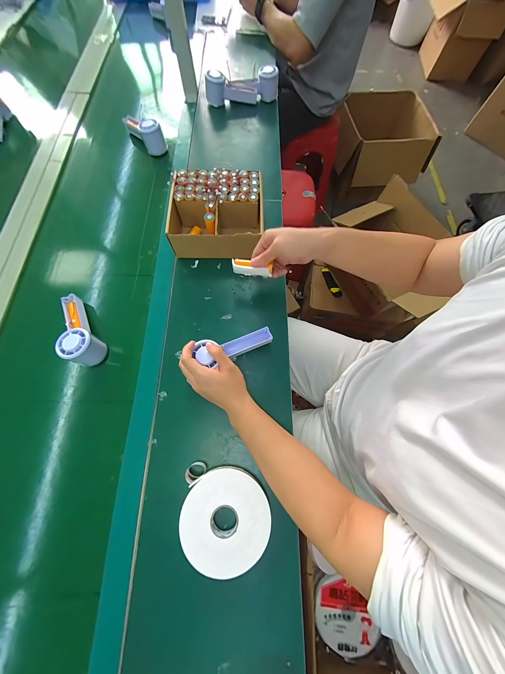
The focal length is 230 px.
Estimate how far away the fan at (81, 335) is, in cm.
43.4
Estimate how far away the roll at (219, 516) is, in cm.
34.6
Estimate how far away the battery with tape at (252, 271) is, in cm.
40.8
